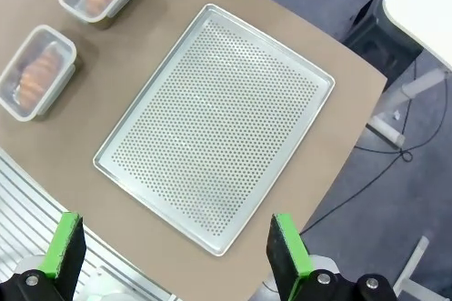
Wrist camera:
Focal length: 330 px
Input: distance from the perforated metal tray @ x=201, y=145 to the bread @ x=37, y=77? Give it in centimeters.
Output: Straight-line distance, the perforated metal tray @ x=201, y=145 to the bread @ x=37, y=77: 37.1 cm.
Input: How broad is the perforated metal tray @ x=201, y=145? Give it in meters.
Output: Measured across, the perforated metal tray @ x=201, y=145 comes to 0.307 m.
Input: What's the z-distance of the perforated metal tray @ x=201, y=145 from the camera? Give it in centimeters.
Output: In this image, the depth of the perforated metal tray @ x=201, y=145 is roughly 61.7 cm.
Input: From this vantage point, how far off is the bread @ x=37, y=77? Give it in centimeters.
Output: The bread @ x=37, y=77 lies at roughly 65.3 cm from the camera.
